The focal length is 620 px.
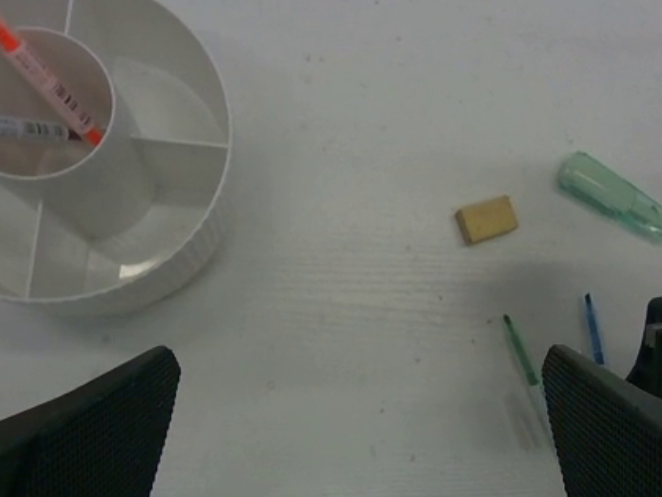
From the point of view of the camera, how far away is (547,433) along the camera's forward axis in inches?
13.89

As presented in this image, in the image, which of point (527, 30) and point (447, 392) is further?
point (527, 30)

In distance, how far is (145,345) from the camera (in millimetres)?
346

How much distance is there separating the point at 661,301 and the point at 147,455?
0.23m

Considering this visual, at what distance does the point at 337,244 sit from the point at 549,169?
0.15 meters

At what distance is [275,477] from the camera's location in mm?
336

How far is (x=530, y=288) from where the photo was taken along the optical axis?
1.221 ft

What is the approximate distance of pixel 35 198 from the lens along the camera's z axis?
261 millimetres

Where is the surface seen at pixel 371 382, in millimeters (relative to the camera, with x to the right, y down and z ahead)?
(24, 78, 352)

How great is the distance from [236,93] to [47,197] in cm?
15.5

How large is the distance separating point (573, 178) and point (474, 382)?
0.14 m

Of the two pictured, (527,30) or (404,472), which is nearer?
(404,472)

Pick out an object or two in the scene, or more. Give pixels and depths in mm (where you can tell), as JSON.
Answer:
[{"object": "white holder", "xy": [158, 261]}, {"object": "orange pen", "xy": [16, 49], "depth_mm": 248}, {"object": "green marker", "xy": [518, 343], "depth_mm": 360}, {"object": "tan eraser", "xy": [486, 219], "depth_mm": 367}]

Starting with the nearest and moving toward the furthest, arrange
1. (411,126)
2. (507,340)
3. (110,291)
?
(110,291)
(507,340)
(411,126)

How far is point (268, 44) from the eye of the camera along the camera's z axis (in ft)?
1.28

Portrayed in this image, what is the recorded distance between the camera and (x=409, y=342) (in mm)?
359

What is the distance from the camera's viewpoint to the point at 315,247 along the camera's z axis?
14.42 inches

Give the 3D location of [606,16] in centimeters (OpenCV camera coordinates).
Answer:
(19.2, -16.2, 42.0)
